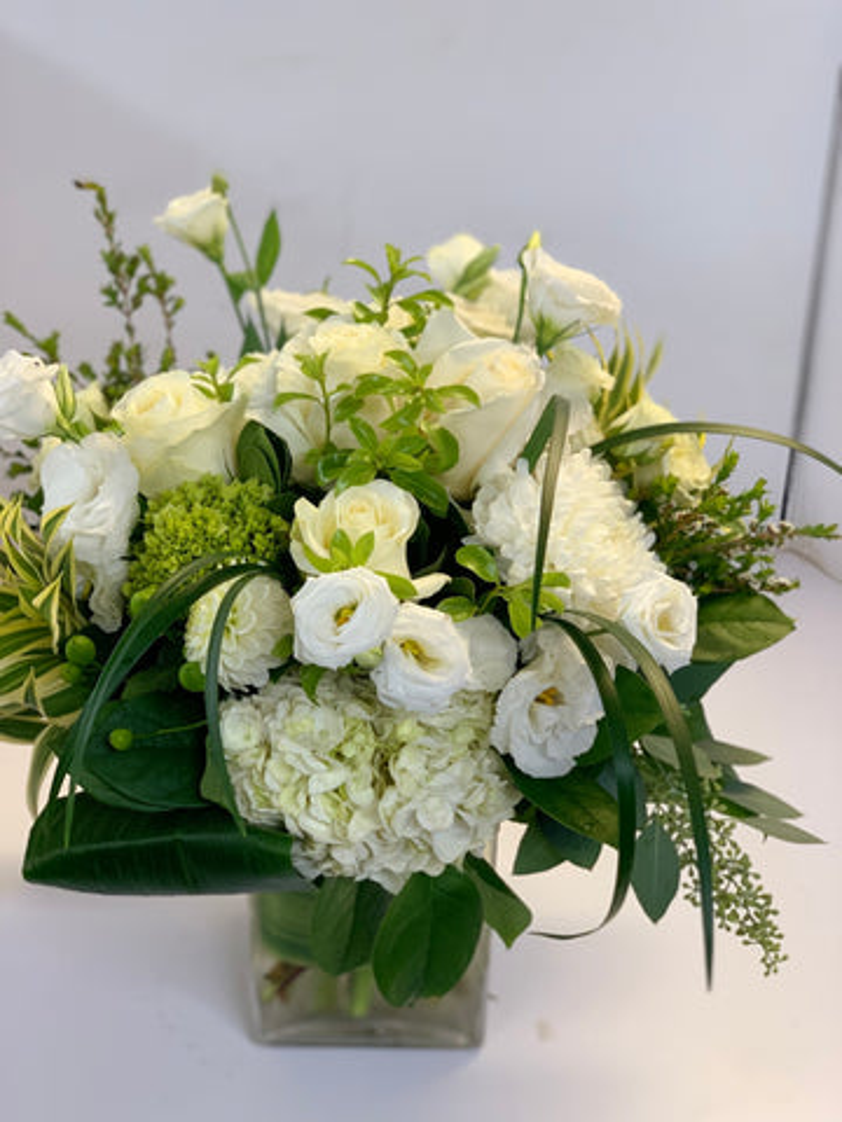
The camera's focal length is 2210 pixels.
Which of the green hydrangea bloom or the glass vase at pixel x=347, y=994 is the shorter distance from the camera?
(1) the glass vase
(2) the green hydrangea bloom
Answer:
2
